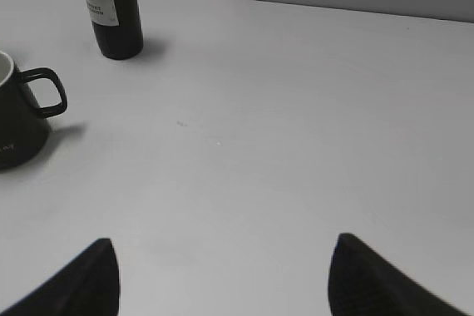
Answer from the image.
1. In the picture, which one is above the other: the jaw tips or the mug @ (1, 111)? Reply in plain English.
The mug @ (1, 111) appears above the jaw tips in the picture.
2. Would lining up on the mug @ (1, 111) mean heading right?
No
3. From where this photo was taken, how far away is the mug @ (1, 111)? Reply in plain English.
The depth is 0.362m.
